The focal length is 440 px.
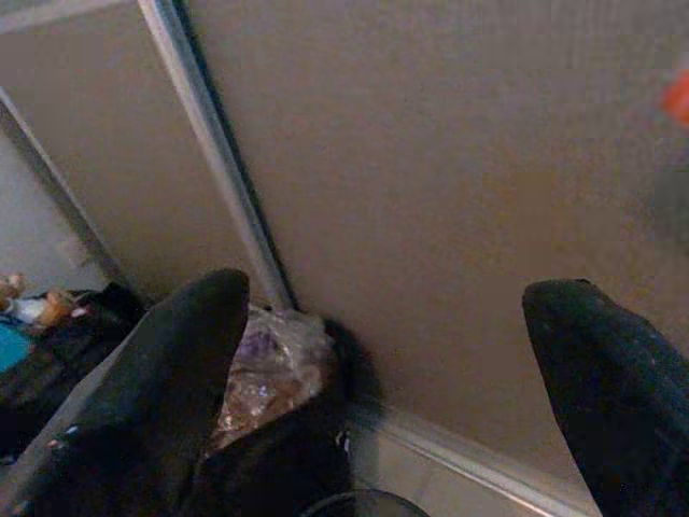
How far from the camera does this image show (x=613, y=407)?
0.069 meters

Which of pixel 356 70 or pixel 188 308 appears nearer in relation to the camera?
pixel 188 308

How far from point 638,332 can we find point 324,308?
719mm

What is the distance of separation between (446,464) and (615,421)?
809 mm

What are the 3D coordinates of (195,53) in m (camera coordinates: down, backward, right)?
(-0.259, -0.553, -0.195)

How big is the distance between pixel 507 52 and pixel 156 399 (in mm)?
389

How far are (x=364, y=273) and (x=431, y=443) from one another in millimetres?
377

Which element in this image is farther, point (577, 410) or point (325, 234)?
point (325, 234)

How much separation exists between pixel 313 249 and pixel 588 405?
24.62 inches

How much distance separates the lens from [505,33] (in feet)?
1.160

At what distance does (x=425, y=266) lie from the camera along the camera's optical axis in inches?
22.48

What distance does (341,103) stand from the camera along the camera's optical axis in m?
0.483

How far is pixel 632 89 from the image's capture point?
0.331 m

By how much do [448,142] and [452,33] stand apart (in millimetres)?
102

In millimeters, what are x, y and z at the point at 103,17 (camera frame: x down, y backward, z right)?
(-322, -586, -330)

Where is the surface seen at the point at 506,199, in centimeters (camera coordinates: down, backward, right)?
(-5.9, -44.6, 16.0)

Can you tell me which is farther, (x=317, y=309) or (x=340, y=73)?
(x=317, y=309)

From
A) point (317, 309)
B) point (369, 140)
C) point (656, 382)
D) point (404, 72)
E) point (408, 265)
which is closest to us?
point (656, 382)

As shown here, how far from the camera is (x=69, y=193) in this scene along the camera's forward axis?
1.035 m

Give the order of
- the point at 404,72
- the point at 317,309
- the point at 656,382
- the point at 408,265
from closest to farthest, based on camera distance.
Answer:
the point at 656,382 < the point at 404,72 < the point at 408,265 < the point at 317,309

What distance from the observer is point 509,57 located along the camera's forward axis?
0.363m

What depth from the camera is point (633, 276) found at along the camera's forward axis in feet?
1.386

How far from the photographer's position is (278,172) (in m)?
0.622
